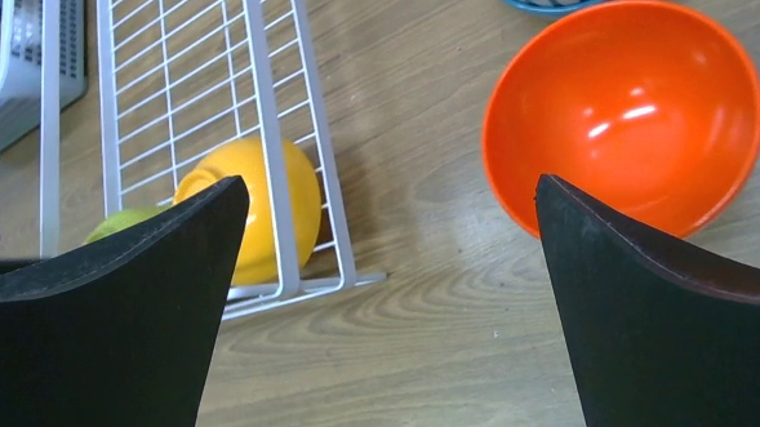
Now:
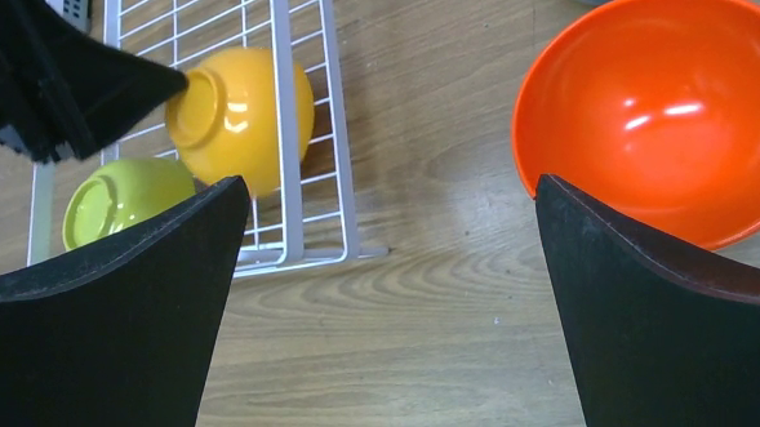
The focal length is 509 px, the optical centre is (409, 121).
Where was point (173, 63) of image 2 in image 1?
[167, 113]
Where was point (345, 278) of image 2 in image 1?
[348, 306]
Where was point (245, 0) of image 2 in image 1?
[231, 47]
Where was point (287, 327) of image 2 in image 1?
[296, 360]
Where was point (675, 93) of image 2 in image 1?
[629, 98]
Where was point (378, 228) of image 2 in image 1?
[375, 255]
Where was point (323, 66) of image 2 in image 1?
[307, 103]
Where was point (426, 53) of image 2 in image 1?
[406, 81]
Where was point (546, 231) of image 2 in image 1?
on the gripper
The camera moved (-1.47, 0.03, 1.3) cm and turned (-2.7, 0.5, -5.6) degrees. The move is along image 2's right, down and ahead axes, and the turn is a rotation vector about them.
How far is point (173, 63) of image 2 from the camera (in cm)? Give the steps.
Same point in image 1: (167, 113)
Lens distortion: small
Corrected for the turn = (167, 113) rotated by (2.7, -0.5, 5.6) degrees = (164, 65)
Shift in x = 164 - 173 = -9 px, too small to triangulate
Depth by eye: about 51.2 cm
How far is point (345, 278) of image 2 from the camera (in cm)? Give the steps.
Same point in image 1: (348, 306)
Lens distortion: small
Corrected for the turn = (348, 306) rotated by (2.7, -0.5, 5.6) degrees = (328, 273)
Shift in x = 328 - 345 = -17 px
Pixels from centre = 328 - 409 = -81 px
Depth = (focal length * move right - pixels from centre * move ahead) / shift = (509 * (-1.47) - (-81) * 1.3) / (-17) = (-748.23 - (-105.3)) / (-17) = -642.93 / (-17) = 37.8 cm
